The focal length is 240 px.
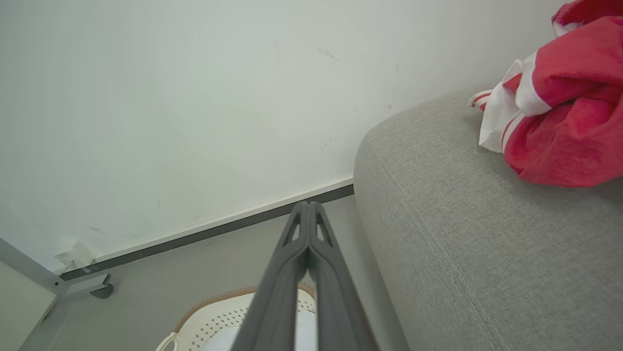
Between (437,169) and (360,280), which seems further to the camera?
(360,280)

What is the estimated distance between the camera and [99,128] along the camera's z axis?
1.986ft

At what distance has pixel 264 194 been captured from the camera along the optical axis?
78.3 cm

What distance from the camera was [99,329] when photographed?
699 millimetres

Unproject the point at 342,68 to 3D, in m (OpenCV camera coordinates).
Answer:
(0.076, -0.307, 0.576)

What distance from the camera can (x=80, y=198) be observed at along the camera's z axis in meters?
0.726

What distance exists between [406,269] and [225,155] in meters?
0.589

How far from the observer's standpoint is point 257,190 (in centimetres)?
77.1

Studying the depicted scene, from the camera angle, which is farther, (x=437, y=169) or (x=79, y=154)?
(x=79, y=154)

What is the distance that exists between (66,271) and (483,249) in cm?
128.0

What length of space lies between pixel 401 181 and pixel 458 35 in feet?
1.650

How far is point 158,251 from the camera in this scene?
888mm

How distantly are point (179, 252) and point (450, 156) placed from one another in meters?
0.911

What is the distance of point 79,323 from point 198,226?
0.503 metres

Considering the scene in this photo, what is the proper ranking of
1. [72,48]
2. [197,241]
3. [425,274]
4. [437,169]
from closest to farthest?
1. [425,274]
2. [437,169]
3. [72,48]
4. [197,241]

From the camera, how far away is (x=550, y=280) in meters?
0.155

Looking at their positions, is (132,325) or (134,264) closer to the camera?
(132,325)

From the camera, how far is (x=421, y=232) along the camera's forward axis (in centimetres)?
24.4

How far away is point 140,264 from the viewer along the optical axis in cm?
87.8

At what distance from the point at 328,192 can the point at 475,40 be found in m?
0.558

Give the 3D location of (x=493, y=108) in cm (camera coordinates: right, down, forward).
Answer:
(19.3, -9.0, 24.4)

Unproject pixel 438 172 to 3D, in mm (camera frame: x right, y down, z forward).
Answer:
(145, -24, 268)

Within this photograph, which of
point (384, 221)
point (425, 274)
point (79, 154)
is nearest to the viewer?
point (425, 274)
